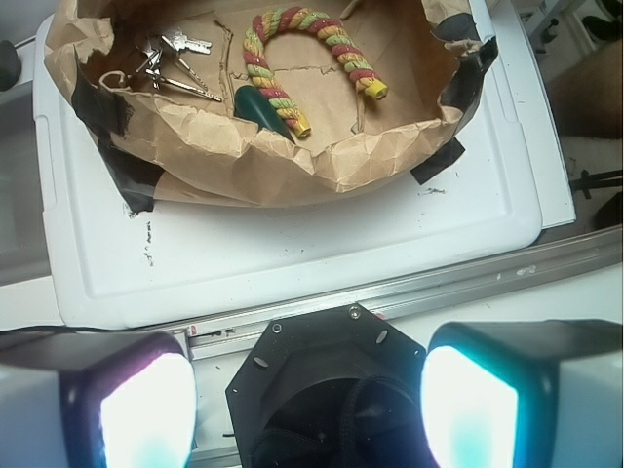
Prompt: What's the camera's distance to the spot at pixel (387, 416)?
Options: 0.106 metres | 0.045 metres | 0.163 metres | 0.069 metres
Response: 0.163 metres

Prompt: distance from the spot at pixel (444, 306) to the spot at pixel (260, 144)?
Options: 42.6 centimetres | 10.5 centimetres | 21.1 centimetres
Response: 21.1 centimetres

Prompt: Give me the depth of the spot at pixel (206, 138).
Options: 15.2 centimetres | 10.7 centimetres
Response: 15.2 centimetres

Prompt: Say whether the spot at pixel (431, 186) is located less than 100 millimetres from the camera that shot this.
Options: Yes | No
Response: No

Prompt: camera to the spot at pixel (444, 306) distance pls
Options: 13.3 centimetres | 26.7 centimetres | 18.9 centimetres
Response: 26.7 centimetres

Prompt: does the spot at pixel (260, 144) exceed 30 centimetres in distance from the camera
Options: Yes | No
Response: No

